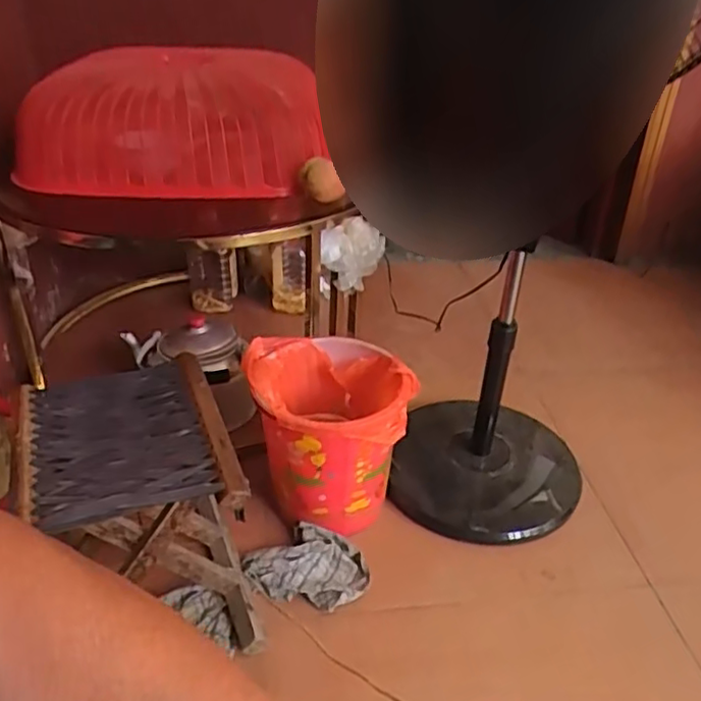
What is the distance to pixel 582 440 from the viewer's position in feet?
4.105

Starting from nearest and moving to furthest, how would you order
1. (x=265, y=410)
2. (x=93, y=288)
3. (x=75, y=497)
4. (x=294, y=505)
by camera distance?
(x=75, y=497), (x=265, y=410), (x=294, y=505), (x=93, y=288)

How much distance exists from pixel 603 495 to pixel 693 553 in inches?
6.39

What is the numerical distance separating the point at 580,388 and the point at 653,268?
808mm

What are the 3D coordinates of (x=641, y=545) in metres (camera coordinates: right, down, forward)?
(0.484, 0.325, 1.088)

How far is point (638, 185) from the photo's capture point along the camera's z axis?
190.4 cm

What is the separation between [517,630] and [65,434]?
2.324 ft

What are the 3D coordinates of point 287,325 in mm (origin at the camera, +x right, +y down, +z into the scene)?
(-160, -64, 1670)

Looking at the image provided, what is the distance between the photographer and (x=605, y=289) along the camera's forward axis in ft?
6.162

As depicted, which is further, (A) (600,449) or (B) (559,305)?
(B) (559,305)

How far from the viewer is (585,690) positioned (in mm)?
919

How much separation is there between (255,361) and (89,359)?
48.1cm

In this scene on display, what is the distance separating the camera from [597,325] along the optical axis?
5.517 feet

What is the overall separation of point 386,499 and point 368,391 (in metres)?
0.191

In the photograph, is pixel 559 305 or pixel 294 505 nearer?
pixel 294 505

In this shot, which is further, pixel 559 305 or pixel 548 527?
pixel 559 305

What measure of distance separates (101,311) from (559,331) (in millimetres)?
1137

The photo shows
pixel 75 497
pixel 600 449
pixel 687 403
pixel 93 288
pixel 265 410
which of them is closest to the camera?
pixel 75 497

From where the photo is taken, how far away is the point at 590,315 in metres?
1.721

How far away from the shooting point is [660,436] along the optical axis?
4.403 feet

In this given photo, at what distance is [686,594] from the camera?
102.3cm

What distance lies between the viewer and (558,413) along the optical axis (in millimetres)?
1279

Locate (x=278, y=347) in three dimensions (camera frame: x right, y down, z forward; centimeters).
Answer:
(-11.9, -0.4, 108.8)
